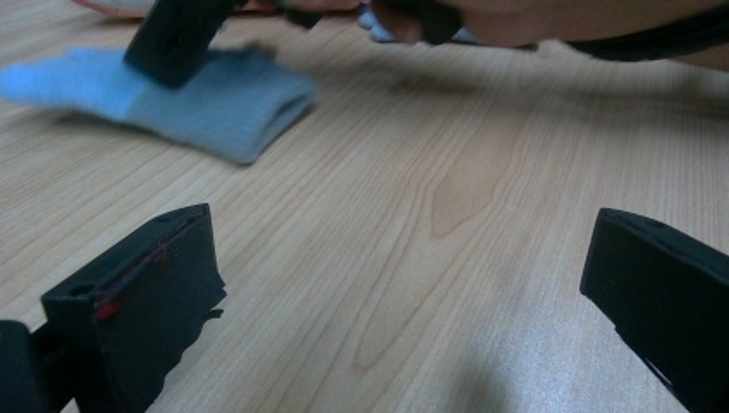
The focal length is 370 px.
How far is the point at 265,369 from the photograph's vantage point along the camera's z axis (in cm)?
11.2

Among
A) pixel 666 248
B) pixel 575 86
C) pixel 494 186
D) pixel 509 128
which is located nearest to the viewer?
pixel 666 248

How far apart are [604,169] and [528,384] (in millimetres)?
118

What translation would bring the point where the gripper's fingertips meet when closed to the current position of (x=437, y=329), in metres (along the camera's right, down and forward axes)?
(0.014, 0.033, 0.009)

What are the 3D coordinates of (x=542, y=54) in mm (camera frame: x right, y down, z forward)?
(122, -105, 255)

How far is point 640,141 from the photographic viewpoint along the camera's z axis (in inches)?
7.71

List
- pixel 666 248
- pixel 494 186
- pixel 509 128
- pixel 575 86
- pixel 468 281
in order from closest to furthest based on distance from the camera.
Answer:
pixel 666 248
pixel 468 281
pixel 494 186
pixel 509 128
pixel 575 86

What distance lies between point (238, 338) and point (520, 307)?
0.095 m

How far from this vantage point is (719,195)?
17.2cm

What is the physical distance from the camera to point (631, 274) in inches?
2.85

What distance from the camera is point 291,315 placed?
0.404 feet

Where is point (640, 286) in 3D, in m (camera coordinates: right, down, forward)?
(0.053, 0.015, 0.071)

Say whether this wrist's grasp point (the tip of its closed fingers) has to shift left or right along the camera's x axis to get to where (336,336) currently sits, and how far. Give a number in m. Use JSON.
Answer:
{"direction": "left", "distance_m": 0.019}

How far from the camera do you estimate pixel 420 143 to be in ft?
0.608

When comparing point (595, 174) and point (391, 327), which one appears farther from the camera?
point (595, 174)

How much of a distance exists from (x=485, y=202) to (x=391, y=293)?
0.203 feet

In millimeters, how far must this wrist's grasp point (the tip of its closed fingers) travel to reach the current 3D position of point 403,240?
33

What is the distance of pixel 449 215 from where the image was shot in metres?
0.155

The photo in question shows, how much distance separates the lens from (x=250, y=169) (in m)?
0.168

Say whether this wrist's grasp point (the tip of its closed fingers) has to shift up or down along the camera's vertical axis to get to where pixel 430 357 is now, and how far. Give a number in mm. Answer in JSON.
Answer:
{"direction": "down", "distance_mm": 40}

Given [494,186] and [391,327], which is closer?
[391,327]

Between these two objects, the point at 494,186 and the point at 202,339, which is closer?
the point at 202,339

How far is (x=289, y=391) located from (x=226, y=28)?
0.801 ft

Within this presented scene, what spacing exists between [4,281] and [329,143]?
13.2 centimetres

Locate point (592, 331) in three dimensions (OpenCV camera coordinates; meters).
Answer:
(0.077, 0.042, 0.125)

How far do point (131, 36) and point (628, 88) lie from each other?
12.68 inches

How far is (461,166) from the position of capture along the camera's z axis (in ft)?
0.577
